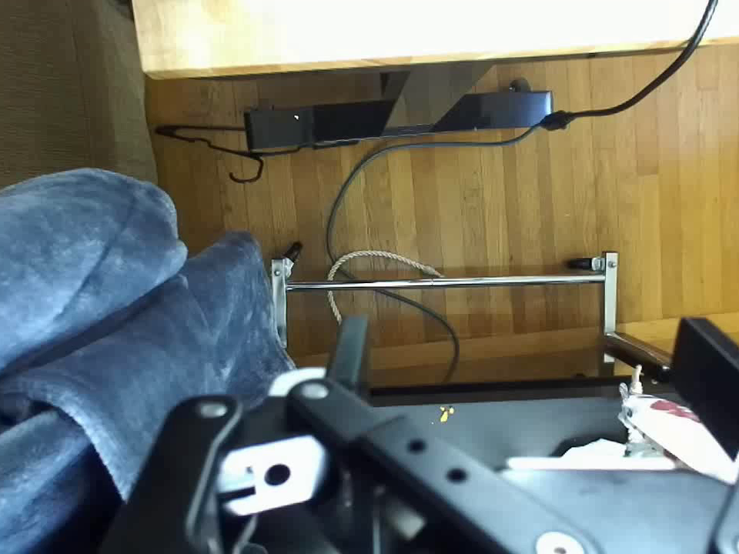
Tell me the distance from the viewpoint to the power strip at (356, 121). Measure in centimeters.
Answer:
114.4 centimetres
In this picture, how far from the camera is pixel (624, 181) (centimeters)?
Answer:
130.1 centimetres
What's the distance to pixel (659, 368) from the camera position (centimeters)?
Answer:
97.7 centimetres
How long would a straight line from pixel (624, 181) to the power strip at (356, 121) be (centimeters)?
Answer:
65.8 centimetres
Can you see whether pixel (369, 306) or pixel (425, 525) is farther from the camera?
Answer:
pixel (369, 306)
From this vantage point, how far off is pixel (479, 127) (centimeters)?
Answer:
114.7 centimetres
